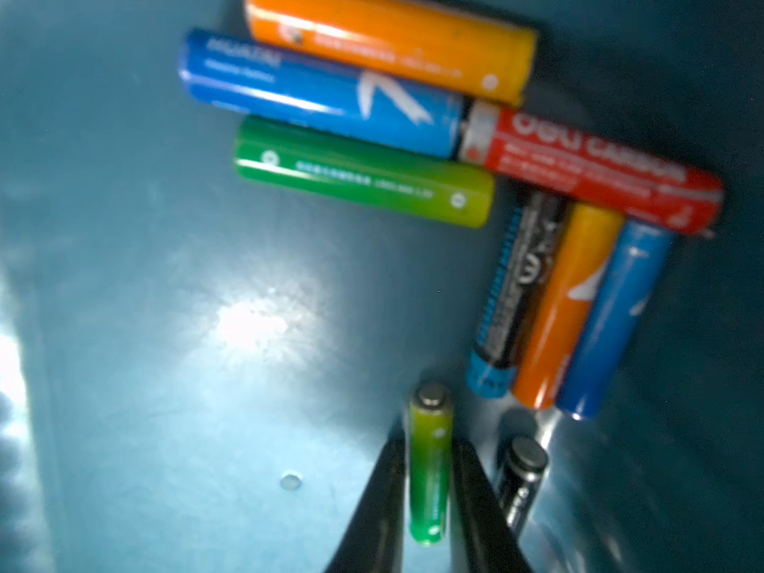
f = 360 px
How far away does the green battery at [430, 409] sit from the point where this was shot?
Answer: 8.1 cm.
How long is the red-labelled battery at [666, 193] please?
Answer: 4.5 cm.
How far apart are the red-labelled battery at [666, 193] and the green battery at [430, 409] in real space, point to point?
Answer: 6.1 cm.
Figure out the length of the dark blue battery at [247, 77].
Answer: 4.4 cm.
